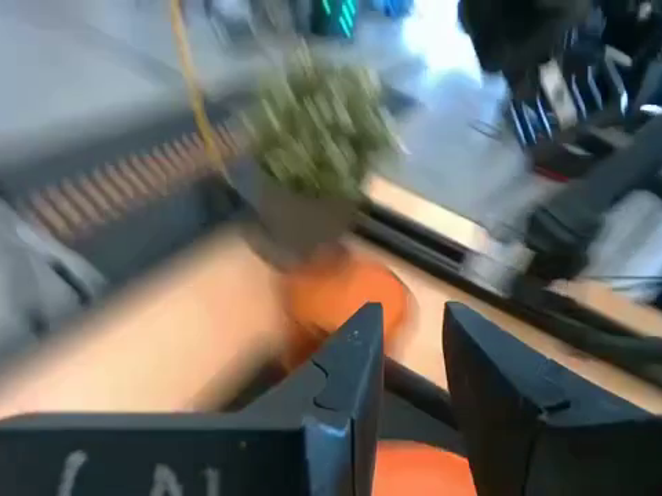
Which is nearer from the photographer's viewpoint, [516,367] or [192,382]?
[516,367]

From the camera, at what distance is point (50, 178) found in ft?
6.230

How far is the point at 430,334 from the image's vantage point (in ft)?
1.617

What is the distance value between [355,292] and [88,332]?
0.264m

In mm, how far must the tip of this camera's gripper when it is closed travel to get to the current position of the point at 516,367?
40

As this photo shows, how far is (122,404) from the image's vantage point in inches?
14.37

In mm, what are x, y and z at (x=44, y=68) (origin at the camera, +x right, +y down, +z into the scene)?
(-1585, -1003, 2641)

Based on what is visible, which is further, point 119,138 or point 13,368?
point 119,138

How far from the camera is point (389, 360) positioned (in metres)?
0.442

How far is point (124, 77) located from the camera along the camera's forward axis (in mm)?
2796

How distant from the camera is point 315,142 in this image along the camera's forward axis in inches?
16.59

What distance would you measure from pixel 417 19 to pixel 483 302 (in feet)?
16.712

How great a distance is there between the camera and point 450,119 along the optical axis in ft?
11.464

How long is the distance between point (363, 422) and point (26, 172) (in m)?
2.211

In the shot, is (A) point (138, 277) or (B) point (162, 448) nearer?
(B) point (162, 448)

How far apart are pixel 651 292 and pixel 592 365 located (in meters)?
0.278

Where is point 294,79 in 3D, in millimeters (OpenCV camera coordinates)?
(-34, -161, 432)

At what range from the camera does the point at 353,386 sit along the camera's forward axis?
0.066 m

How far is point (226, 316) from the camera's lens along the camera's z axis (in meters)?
0.456

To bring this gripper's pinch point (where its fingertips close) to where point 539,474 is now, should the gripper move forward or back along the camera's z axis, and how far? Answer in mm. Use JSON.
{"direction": "back", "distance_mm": 53}

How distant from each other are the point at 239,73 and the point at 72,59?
1.004 m

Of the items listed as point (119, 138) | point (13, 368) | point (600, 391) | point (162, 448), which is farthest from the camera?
point (119, 138)

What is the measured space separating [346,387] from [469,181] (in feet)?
9.289

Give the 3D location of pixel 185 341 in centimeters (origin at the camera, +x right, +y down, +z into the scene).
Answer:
(-13.2, 8.6, 42.3)

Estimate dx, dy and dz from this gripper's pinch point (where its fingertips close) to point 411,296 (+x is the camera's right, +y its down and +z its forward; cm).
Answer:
(7.8, 3.9, 42.6)

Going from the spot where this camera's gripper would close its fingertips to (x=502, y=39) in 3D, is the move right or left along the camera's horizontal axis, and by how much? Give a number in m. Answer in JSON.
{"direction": "right", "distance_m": 0.076}

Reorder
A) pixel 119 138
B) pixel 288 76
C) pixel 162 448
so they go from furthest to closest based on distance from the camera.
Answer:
pixel 119 138
pixel 288 76
pixel 162 448
